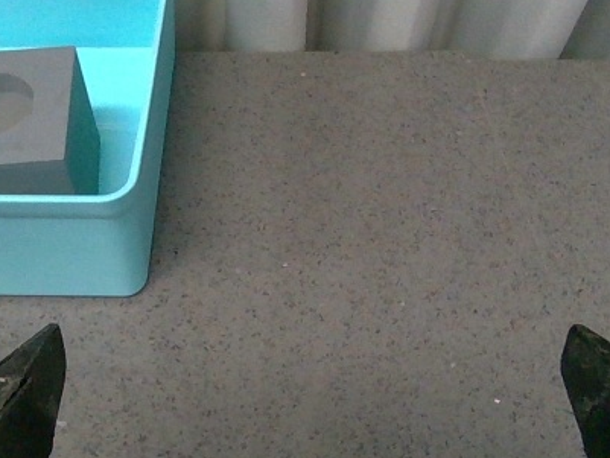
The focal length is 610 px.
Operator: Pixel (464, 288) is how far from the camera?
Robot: around 359 mm
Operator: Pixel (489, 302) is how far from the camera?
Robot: around 355 mm
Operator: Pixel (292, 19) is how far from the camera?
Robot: around 463 mm
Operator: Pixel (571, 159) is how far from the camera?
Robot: around 430 mm
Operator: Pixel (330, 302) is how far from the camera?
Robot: around 345 mm
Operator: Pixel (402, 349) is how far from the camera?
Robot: around 332 mm
